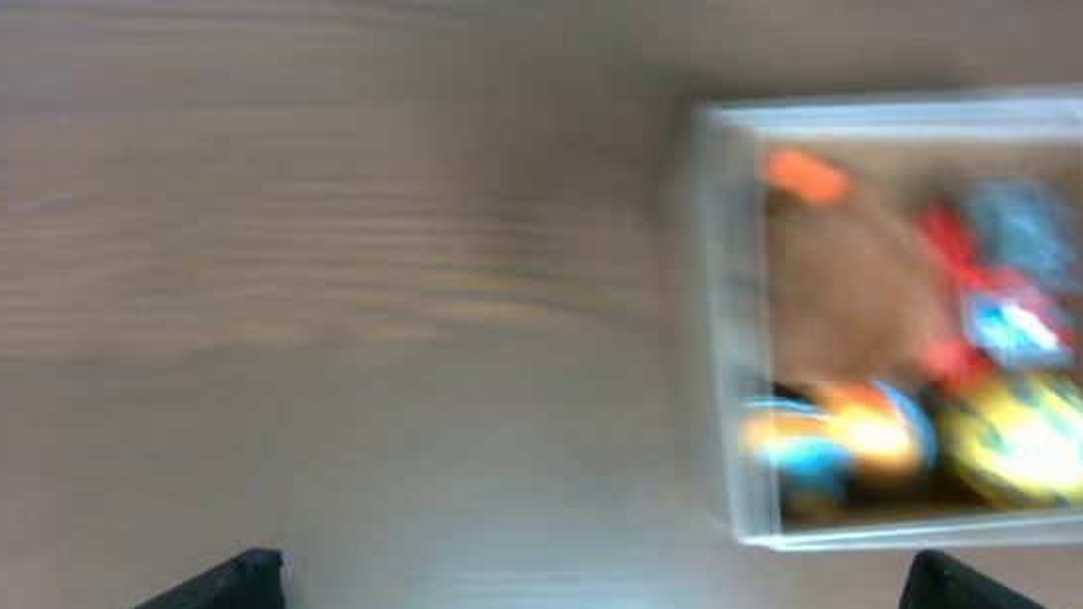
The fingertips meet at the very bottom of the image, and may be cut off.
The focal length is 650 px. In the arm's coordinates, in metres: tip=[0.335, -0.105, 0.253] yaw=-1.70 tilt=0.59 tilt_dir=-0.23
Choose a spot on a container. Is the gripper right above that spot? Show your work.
Container: pixel (1052, 135)
Spot straight below the gripper: (549, 482)
Gap right in the image: about 0.229 m
Gap up in the image: about 0.166 m
Image right, in the arm's axes = (cos(yaw), sin(yaw)) = (cos(-1.70), sin(-1.70)) = (-0.129, -0.992)
Image up, in the arm's axes = (-sin(yaw), cos(yaw)) = (0.992, -0.129)
Move = gap right * image right + gap up * image up = 0.229 * (-0.129, -0.992) + 0.166 * (0.992, -0.129) = (0.135, -0.249) m
Target = tip + move = (0.335, -0.105) + (0.135, -0.249) = (0.470, -0.354) m
Distance to move = sqrt(0.135^2 + (-0.249)^2) = 0.283 m
Lined up (within 0.02 m)? 0.283 >= 0.02, so no
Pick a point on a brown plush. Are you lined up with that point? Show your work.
Brown plush: pixel (859, 306)
Spot straight below the gripper: (549, 482)
Gap right in the image: about 0.138 m
Gap up in the image: about 0.086 m
Image right, in the arm's axes = (cos(yaw), sin(yaw)) = (cos(-1.70), sin(-1.70)) = (-0.129, -0.992)
Image up, in the arm's axes = (-sin(yaw), cos(yaw)) = (0.992, -0.129)
Move = gap right * image right + gap up * image up = 0.138 * (-0.129, -0.992) + 0.086 * (0.992, -0.129) = (0.068, -0.148) m
Target = tip + move = (0.335, -0.105) + (0.068, -0.148) = (0.403, -0.253) m
Distance to move = sqrt(0.068^2 + (-0.148)^2) = 0.163 m
Lined up (within 0.02 m)? 0.163 >= 0.02, so no
